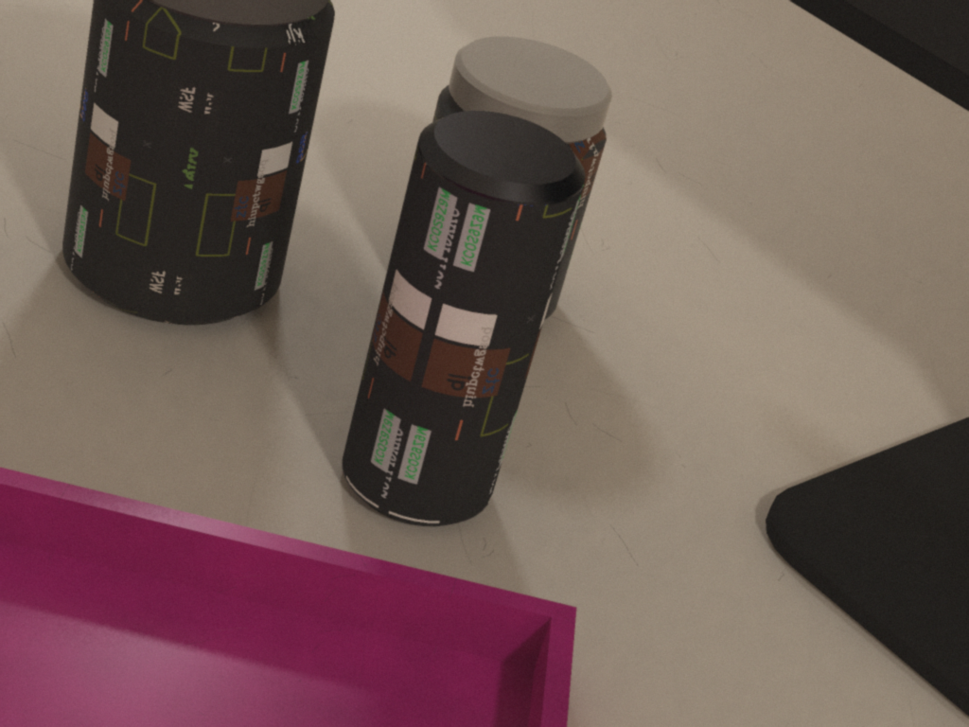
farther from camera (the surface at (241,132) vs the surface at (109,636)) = The surface at (241,132).
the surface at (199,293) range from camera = 695 millimetres.
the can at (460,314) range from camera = 592 millimetres.
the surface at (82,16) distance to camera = 899 millimetres.
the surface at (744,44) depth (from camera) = 1059 millimetres.
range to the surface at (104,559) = 586 millimetres.
